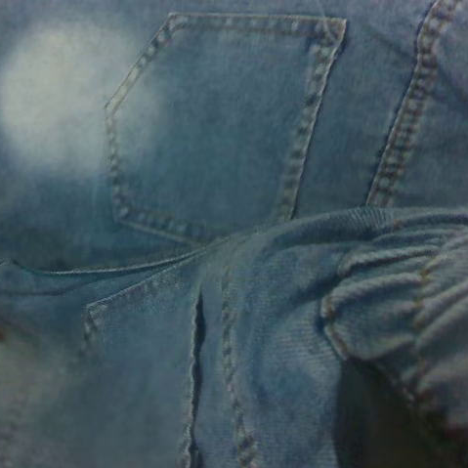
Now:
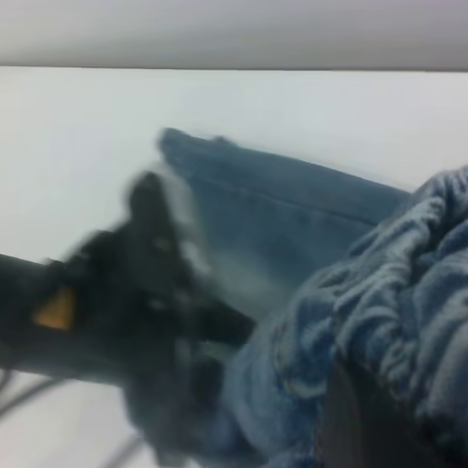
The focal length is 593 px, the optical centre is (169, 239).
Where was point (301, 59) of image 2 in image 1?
out of view
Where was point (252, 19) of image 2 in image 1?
out of view
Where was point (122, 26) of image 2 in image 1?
out of view
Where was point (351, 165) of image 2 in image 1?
out of view
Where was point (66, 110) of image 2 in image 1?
out of view
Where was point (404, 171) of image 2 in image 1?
out of view
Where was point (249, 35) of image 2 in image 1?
out of view
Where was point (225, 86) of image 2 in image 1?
out of view
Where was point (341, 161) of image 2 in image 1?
out of view
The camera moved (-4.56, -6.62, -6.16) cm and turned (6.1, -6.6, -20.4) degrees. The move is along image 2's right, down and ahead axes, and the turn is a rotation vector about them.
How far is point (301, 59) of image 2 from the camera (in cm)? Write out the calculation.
In image 1: out of view, so can't triangulate
Depth by eye ≈ 57.7 cm
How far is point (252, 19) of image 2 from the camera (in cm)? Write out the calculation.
In image 1: out of view, so can't triangulate
Depth by eye ≈ 55.6 cm
